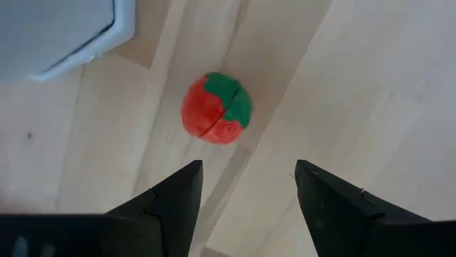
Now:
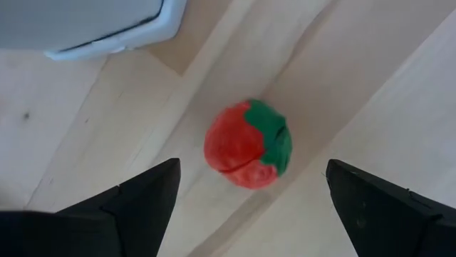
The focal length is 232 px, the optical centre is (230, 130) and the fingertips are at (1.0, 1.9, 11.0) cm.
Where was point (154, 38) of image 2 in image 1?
[117, 41]
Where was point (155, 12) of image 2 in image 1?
[111, 20]
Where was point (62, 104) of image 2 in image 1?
[56, 117]
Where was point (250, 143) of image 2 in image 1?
[213, 107]
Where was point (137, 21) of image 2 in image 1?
[98, 31]
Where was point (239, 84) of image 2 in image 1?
[198, 63]
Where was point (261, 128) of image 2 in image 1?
[218, 93]
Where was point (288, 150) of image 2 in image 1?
[247, 105]
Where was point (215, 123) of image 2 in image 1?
[184, 100]
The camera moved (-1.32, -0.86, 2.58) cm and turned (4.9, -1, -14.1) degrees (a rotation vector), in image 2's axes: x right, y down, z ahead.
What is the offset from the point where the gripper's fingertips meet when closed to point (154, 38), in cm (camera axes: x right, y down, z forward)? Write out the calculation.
Same point in image 1: (117, 41)
Lens distortion: small
Corrected for the turn = (117, 41) rotated by (-4.9, 1, 14.1) degrees = (147, 40)
Disparity in x = 147 - 154 = -7 px, too small to triangulate
Depth: about 11.9 cm
Right of the camera = (x - centre x) * depth / focal length = (154 - 230) * 11.9 / 232 = -3.9 cm
Down from the camera = (y - centre y) * depth / focal length = (38 - 130) * 11.9 / 232 = -4.7 cm
Offset = (right, down, depth) - fingertips = (-3.9, -4.7, 11.9) - (1.0, 1.9, 11.0) = (-4.9, -6.6, 0.9) cm
Between the fingers? no
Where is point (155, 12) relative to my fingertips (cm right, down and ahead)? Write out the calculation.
Same point in image 1: (111, 20)
Lens distortion: small
Corrected for the turn = (111, 20) rotated by (-4.9, 1, 14.1) degrees = (147, 20)
Disparity in x = 147 - 155 = -8 px, too small to triangulate
Depth: about 10.3 cm
Right of the camera = (x - centre x) * depth / focal length = (155 - 230) * 10.3 / 232 = -3.3 cm
Down from the camera = (y - centre y) * depth / focal length = (12 - 130) * 10.3 / 232 = -5.2 cm
Offset = (right, down, depth) - fingertips = (-3.3, -5.2, 10.3) - (1.0, 1.9, 11.0) = (-4.3, -7.1, -0.7) cm
Between the fingers? no
